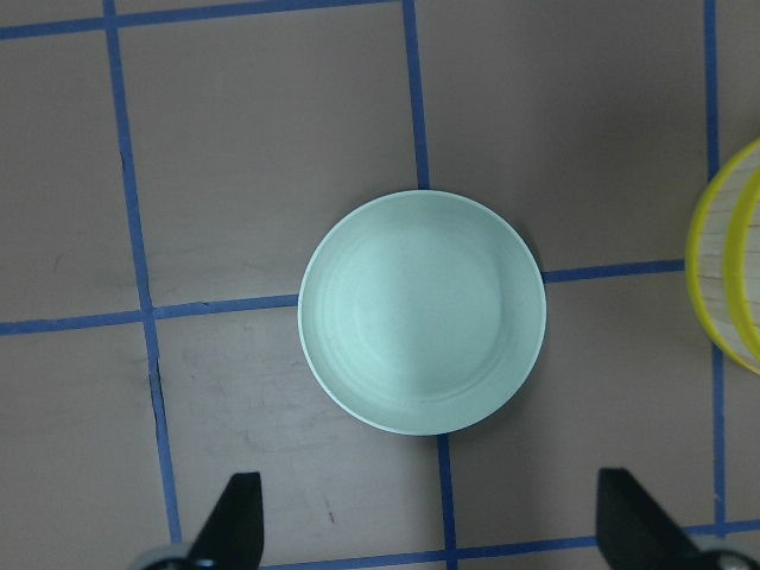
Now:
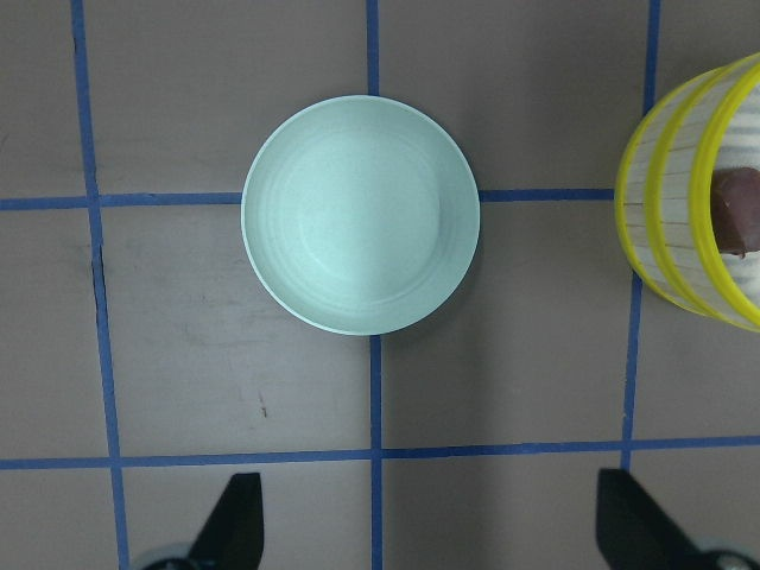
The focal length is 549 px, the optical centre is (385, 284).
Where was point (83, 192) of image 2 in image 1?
[137, 306]
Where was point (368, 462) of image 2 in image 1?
[443, 563]
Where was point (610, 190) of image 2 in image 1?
[681, 261]
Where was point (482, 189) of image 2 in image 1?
[545, 270]
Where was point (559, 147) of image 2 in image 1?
[622, 221]
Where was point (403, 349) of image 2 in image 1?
[472, 443]
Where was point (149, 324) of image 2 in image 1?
[208, 434]
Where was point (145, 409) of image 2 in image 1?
hidden
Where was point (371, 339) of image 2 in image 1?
[437, 436]
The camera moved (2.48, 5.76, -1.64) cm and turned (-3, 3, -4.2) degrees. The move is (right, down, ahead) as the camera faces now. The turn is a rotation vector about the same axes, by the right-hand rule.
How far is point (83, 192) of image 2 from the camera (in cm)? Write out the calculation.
Same point in image 1: (137, 306)
Lens distortion: small
Without the rotation = (137, 306) rotated by (3, -3, 4.2) degrees = (102, 258)
Shift in y = 258 − 192 = 66 px
Pixels from centre = 258 − 284 = -26 px
Depth = (focal length × move down − pixels from centre × move ahead) / shift = (549 × 5.76 − (-26) × (-1.64)) / 66 = (3162.24 − 42.64) / 66 = 3119.6 / 66 = 47.3 cm
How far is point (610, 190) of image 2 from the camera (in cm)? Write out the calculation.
Same point in image 1: (681, 261)
Lens distortion: small
Without the rotation = (681, 261) rotated by (3, -3, 4.2) degrees = (647, 253)
Shift in y = 253 − 190 = 63 px
Pixels from centre = 253 − 284 = -31 px
Depth = (focal length × move down − pixels from centre × move ahead) / shift = (549 × 5.76 − (-31) × (-1.64)) / 63 = (3162.24 − 50.84) / 63 = 3111.4 / 63 = 49.4 cm
